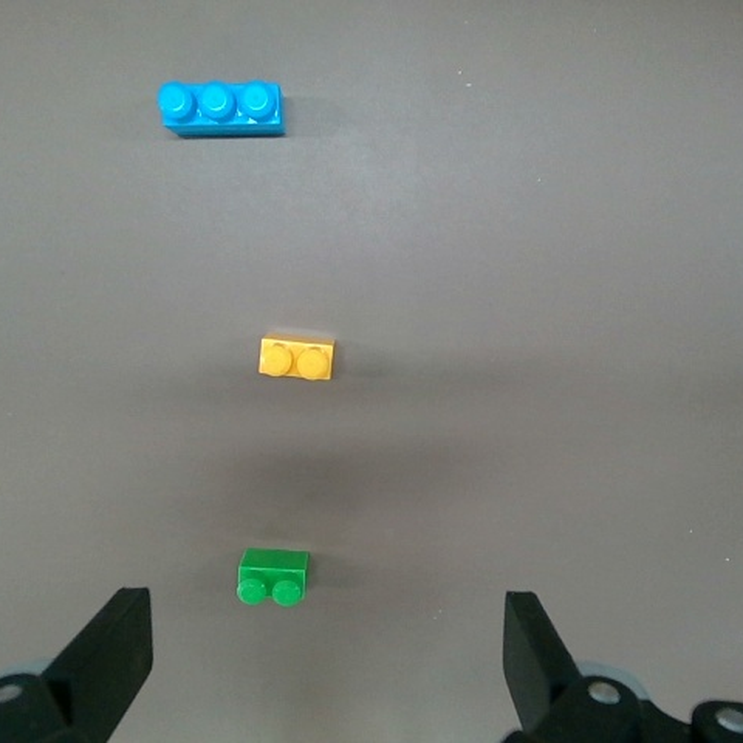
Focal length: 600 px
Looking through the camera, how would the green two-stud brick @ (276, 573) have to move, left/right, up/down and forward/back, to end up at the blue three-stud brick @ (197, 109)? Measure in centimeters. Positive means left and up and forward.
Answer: (+4.9, +39.7, -8.9)
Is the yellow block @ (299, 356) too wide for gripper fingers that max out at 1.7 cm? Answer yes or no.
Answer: Yes
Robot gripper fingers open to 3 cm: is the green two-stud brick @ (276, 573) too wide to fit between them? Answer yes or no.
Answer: Yes
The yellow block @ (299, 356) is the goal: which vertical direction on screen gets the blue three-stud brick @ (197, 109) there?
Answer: down
